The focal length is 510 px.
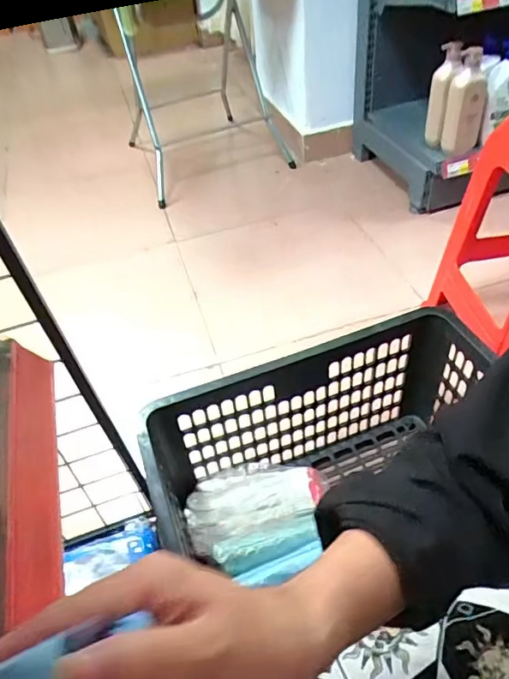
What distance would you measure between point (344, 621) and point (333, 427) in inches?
25.39

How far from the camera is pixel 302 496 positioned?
77.3 centimetres

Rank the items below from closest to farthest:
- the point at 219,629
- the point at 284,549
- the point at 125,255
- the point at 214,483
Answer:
the point at 219,629
the point at 284,549
the point at 214,483
the point at 125,255

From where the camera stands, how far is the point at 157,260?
149.0 cm

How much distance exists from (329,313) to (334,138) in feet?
1.87

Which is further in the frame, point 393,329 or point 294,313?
point 294,313

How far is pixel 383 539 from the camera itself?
0.961ft

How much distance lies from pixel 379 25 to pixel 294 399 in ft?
3.43

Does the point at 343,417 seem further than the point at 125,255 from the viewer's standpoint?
No

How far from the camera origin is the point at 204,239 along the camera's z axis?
1.45 meters

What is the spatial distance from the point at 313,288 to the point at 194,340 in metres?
0.48

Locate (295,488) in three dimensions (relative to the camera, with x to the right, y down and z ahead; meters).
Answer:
(0.063, 0.229, 0.786)

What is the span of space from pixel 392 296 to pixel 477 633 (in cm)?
135.9

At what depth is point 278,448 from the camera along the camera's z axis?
0.86 m

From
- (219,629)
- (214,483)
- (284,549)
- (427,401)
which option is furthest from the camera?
(427,401)

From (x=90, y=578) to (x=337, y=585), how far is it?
45.9cm

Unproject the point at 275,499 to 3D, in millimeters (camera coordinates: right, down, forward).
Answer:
(32, 245, 783)

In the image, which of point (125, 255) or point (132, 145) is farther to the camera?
point (132, 145)

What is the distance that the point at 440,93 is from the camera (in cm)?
117.5

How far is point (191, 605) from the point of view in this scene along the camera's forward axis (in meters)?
0.20

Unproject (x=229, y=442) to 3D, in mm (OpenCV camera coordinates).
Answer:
(-39, 162, 800)

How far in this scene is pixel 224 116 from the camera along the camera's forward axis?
2.19 meters

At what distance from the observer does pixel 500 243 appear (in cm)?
107.1
